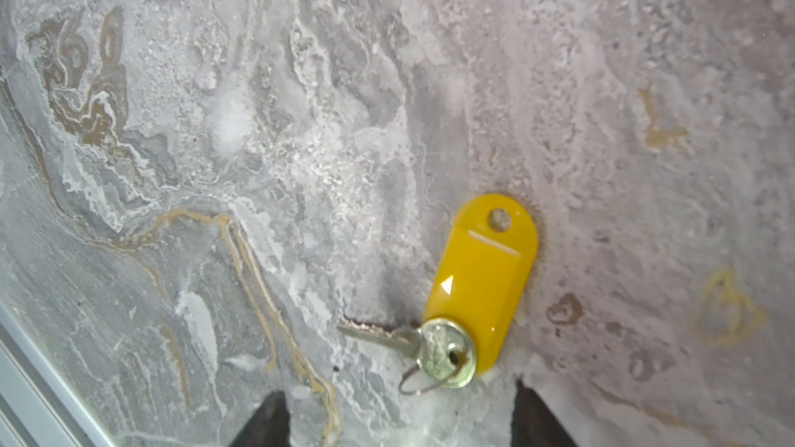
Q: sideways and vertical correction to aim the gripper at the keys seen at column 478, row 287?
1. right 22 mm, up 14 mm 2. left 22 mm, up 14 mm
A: 1. right 22 mm, up 14 mm
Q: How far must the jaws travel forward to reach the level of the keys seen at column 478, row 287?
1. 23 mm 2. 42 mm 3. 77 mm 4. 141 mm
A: 1. 23 mm
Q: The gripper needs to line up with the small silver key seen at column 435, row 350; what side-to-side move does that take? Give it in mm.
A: right 11 mm
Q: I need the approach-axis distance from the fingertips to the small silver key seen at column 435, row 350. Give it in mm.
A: 19 mm
